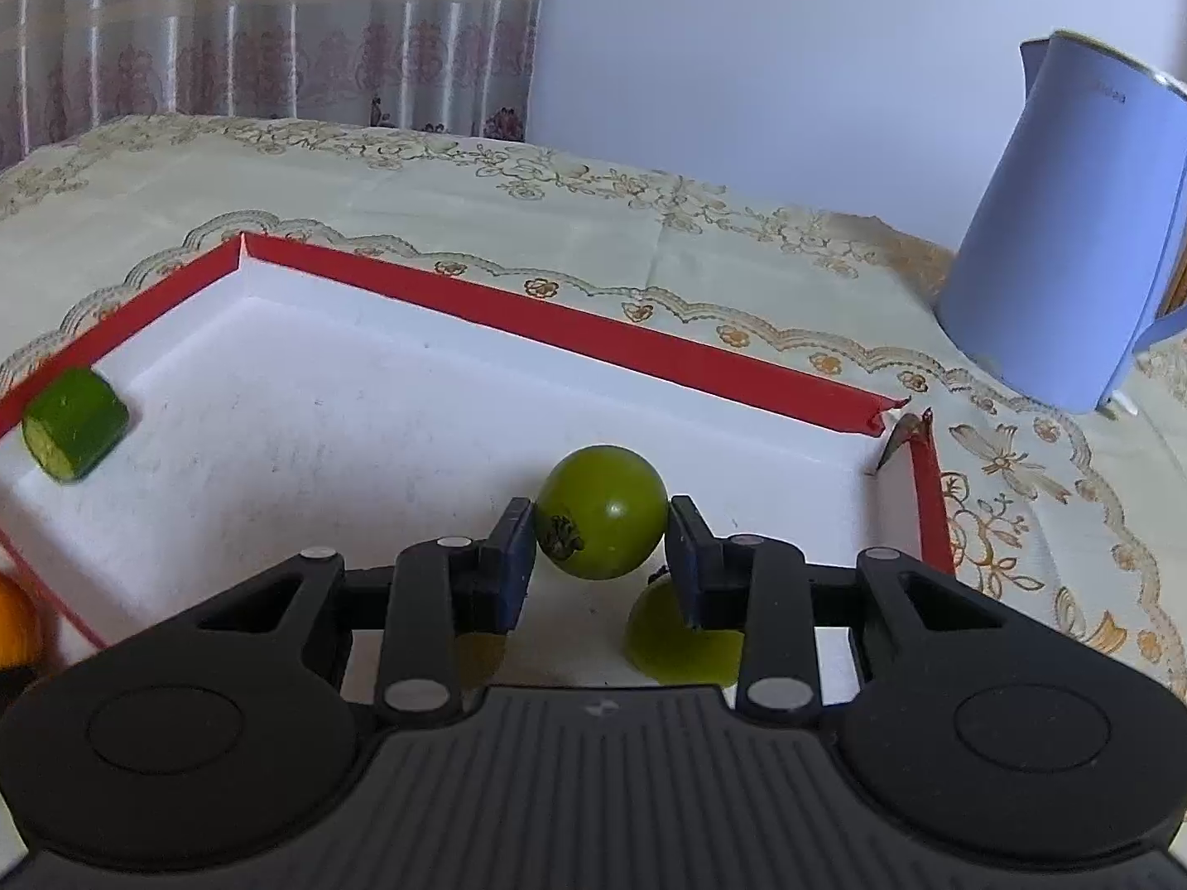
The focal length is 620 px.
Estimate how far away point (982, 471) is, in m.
0.259
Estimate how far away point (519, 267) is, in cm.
35.1
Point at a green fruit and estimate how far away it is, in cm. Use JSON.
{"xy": [603, 507], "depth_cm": 12.7}
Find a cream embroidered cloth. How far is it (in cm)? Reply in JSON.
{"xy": [1067, 514], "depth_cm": 23.8}
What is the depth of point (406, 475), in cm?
20.6
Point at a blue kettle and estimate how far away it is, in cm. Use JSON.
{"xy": [1067, 256], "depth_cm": 29.5}
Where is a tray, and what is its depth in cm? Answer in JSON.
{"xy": [308, 394], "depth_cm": 22.9}
